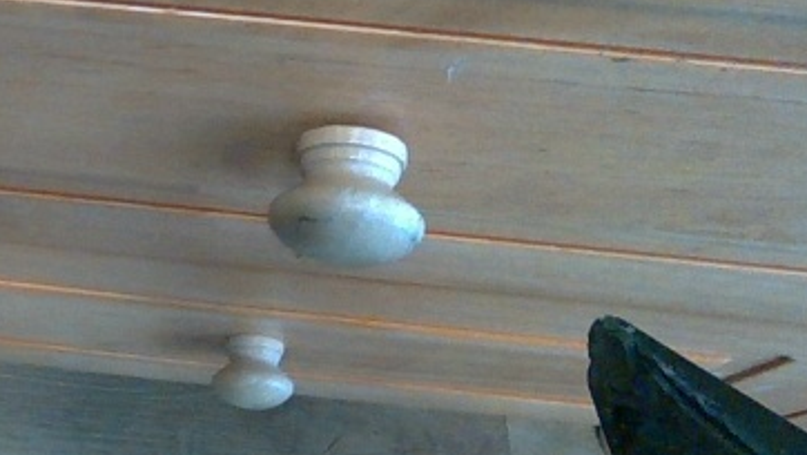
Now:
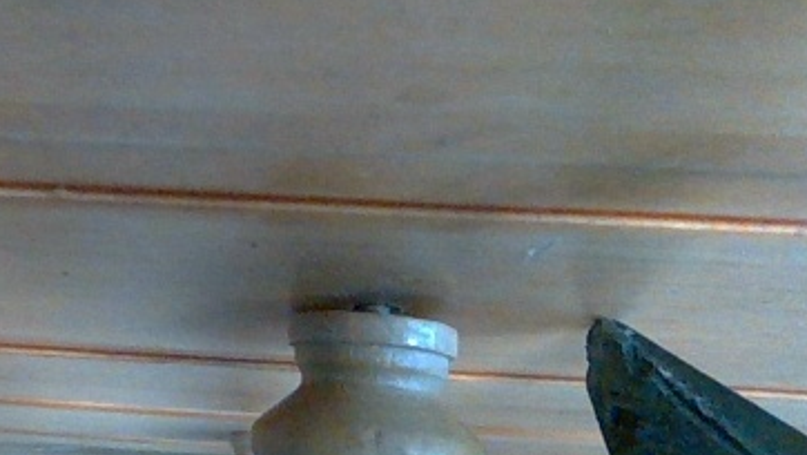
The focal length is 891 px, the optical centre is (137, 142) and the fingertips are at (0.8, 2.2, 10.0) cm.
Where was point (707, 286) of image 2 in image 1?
[560, 108]
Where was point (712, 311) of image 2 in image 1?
[567, 137]
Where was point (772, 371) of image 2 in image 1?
[623, 216]
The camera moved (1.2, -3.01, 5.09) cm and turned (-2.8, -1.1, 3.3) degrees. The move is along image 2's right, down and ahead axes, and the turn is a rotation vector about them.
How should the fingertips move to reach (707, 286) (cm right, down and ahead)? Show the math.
Same point in image 1: (560, 108)
Lens distortion: small
With the camera's turn undone = (560, 108) rotated by (2.8, 1.1, -3.3) degrees = (579, 39)
Shift in y = 39 - 286 = -247 px
Pixels from centre = 39 - 142 = -103 px
Depth = (focal length * move down - pixels from centre * move ahead) / shift = (891 * (-3.01) - (-103) * 5.09) / (-247) = (-2681.91 - (-524.27)) / (-247) = -2157.64 / (-247) = 8.7 cm
Right of the camera = (x - centre x) * depth / focal length = (707 - 137) * 8.7 / 891 = 5.6 cm
Down from the camera = (y - centre y) * depth / focal length = (286 - 142) * 8.7 / 891 = 1.4 cm
From the fingertips = (right, down, depth) - fingertips = (5.6, 1.4, 8.7) - (0.8, 2.2, 10.0) = (4.8, -0.8, -1.3) cm
Is that point where the fingertips would close? maybe
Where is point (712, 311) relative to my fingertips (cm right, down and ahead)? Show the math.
Same point in image 1: (567, 137)
Lens distortion: small
With the camera's turn undone = (567, 137) rotated by (2.8, 1.1, -3.3) degrees = (587, 68)
Shift in y = 68 - 311 = -243 px
Pixels from centre = 68 - 142 = -74 px
Depth = (focal length * move down - pixels from centre * move ahead) / shift = (891 * (-3.01) - (-74) * 5.09) / (-243) = (-2681.91 - (-376.66)) / (-243) = -2305.25 / (-243) = 9.5 cm
Right of the camera = (x - centre x) * depth / focal length = (712 - 137) * 9.5 / 891 = 6.1 cm
Down from the camera = (y - centre y) * depth / focal length = (311 - 142) * 9.5 / 891 = 1.8 cm
From the fingertips = (right, down, depth) - fingertips = (6.1, 1.8, 9.5) - (0.8, 2.2, 10.0) = (5.3, -0.4, -0.5) cm
Is that point where the fingertips would close? no
